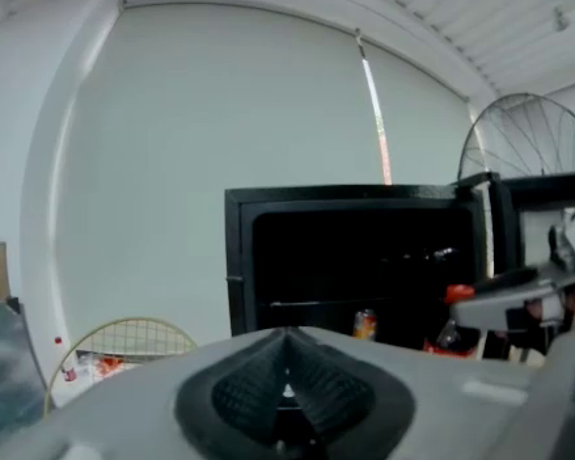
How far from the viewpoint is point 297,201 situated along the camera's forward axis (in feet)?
0.757

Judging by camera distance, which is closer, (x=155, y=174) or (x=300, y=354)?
(x=300, y=354)

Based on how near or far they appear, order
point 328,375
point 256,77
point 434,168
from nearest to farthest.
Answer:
point 328,375 < point 256,77 < point 434,168

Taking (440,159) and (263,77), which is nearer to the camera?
(263,77)

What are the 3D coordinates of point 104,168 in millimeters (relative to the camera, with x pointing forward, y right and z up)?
(629, -782, 269)

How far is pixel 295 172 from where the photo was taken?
0.882 m

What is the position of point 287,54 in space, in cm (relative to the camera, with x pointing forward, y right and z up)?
(89.5, 1.2, 99.2)

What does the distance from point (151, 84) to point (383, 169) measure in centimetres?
128.5

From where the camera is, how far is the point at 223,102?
0.789 m

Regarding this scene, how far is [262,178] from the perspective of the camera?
837mm

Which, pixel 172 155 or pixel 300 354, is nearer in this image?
pixel 300 354

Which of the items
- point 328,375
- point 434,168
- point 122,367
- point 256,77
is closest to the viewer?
point 328,375

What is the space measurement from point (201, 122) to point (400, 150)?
3.722 ft

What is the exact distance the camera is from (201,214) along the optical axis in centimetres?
75.7

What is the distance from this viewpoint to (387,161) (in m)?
1.056

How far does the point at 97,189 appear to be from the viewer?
620 mm

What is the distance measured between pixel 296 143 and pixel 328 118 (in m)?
0.250

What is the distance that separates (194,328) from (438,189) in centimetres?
91.6

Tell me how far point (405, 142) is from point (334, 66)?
0.650 m

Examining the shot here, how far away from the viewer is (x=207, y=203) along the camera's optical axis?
0.766m

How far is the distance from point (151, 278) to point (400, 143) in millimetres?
1530

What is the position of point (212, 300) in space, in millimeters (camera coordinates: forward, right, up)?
(761, -311, -298)

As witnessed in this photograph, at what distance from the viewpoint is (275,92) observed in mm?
866
